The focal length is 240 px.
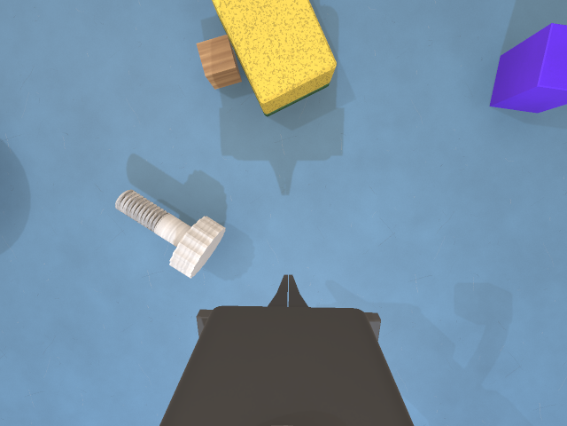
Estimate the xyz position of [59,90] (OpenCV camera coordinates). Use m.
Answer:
(-0.197, -0.107, 0.214)

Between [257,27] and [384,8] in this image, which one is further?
[384,8]

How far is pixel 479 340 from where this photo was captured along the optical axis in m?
0.227

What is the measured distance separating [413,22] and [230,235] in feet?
0.785

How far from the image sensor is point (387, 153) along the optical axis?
8.39 inches

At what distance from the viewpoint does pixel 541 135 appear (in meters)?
0.209

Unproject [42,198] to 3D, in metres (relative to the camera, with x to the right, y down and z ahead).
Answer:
(-0.222, -0.013, 0.223)

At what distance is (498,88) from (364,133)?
112 mm

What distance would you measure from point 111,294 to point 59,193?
10.4 cm

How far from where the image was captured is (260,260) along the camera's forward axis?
0.224 meters

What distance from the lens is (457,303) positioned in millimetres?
224

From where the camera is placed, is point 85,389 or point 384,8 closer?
point 384,8

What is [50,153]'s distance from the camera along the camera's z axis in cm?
22.0

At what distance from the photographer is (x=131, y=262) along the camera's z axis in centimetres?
22.7

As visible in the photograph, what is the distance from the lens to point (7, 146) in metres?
0.220

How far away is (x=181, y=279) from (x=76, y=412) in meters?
0.176
